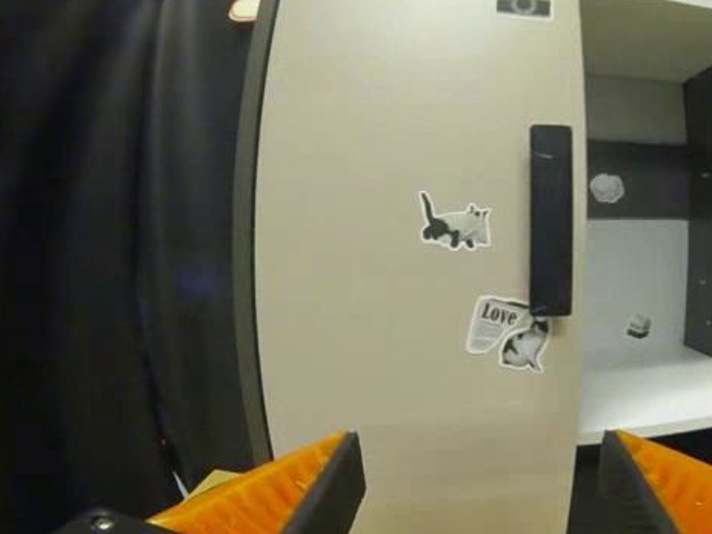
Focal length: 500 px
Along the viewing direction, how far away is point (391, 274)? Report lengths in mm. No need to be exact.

354 mm

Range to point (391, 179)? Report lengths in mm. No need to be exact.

346 mm

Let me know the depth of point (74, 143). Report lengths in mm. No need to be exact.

653 mm

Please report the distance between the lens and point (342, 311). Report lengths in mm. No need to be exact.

363 mm

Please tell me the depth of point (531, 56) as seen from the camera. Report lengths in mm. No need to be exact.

320 mm

